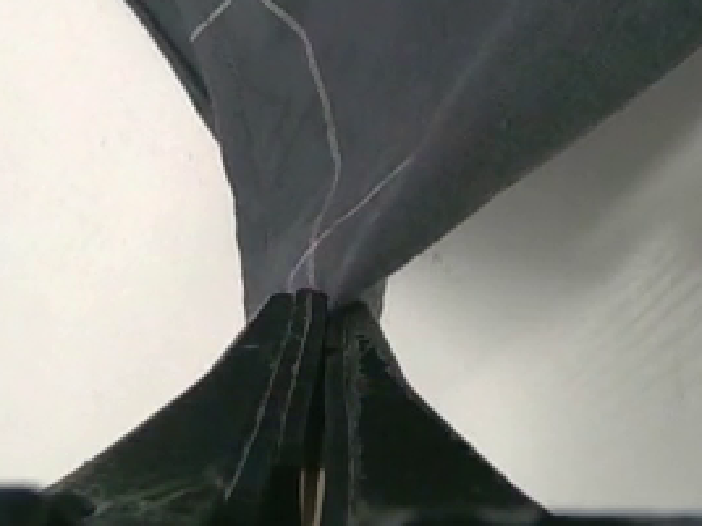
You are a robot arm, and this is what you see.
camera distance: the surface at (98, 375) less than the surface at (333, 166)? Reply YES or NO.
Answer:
NO.
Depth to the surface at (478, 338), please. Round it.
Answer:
The surface at (478, 338) sits about 9 in away.
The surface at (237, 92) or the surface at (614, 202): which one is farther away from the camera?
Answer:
The surface at (237, 92) sits farther back.
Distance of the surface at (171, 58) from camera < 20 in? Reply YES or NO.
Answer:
YES.
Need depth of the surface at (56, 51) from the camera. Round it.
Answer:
Its depth is about 11 in.
